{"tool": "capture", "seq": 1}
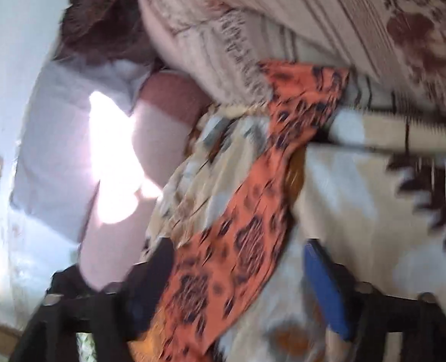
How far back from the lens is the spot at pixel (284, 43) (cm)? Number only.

22.6

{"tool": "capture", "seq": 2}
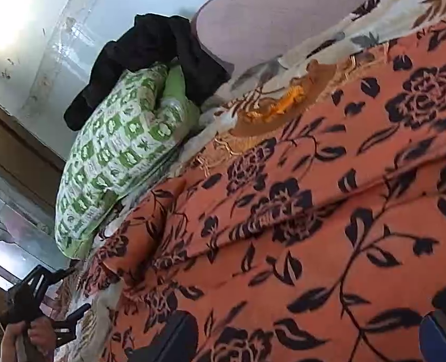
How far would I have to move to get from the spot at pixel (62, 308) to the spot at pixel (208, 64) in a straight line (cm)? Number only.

67.1

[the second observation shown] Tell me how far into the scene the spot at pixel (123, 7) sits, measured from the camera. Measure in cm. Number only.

86.6

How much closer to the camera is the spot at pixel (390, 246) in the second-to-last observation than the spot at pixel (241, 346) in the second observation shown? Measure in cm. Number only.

5.2

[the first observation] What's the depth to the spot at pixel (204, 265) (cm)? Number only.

34.0

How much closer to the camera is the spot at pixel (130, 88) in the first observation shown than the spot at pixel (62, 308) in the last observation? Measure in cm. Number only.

11.2

